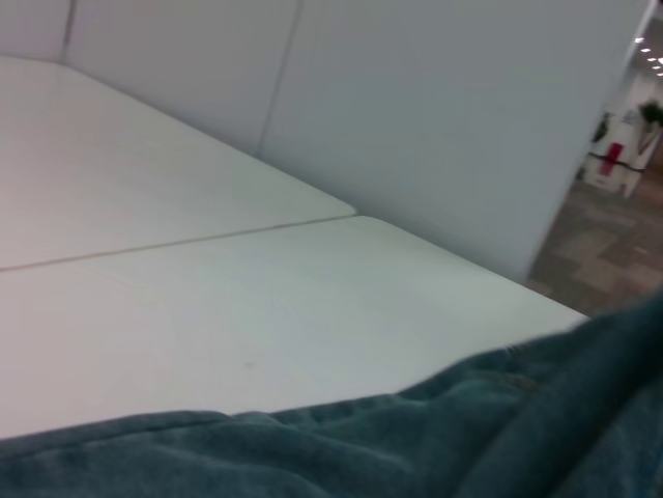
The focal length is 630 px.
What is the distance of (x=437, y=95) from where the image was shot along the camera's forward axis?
69.9 cm

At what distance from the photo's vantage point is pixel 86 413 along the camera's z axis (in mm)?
273

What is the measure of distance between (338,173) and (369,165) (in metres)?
0.042

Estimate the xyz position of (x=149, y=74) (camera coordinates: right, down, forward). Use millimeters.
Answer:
(-237, -242, 863)

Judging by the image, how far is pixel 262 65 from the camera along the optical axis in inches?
31.04

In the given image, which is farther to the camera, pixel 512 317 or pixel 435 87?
pixel 435 87

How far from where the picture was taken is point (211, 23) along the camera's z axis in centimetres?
80.6

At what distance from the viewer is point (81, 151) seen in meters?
0.605

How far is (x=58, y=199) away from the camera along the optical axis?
47.9 cm

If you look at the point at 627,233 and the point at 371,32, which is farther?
the point at 627,233

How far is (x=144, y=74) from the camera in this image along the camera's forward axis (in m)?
0.867

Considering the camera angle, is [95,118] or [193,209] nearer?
[193,209]

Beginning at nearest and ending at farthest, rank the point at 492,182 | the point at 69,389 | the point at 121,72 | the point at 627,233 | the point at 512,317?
the point at 69,389
the point at 512,317
the point at 492,182
the point at 121,72
the point at 627,233

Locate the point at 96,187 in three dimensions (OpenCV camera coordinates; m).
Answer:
(-0.190, -0.054, 0.530)

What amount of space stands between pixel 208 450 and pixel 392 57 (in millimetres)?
558

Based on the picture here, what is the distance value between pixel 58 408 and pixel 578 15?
0.586 m

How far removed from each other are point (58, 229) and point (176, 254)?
0.260 ft

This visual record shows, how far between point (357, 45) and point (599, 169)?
5.388m

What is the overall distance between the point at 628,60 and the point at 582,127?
7.3cm

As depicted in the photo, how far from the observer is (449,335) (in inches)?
18.47

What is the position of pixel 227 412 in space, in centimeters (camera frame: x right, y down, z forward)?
(-4.7, 7.7, 30.3)

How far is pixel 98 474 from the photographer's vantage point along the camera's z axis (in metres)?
0.235

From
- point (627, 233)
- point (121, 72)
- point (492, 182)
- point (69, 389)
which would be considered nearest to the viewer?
point (69, 389)
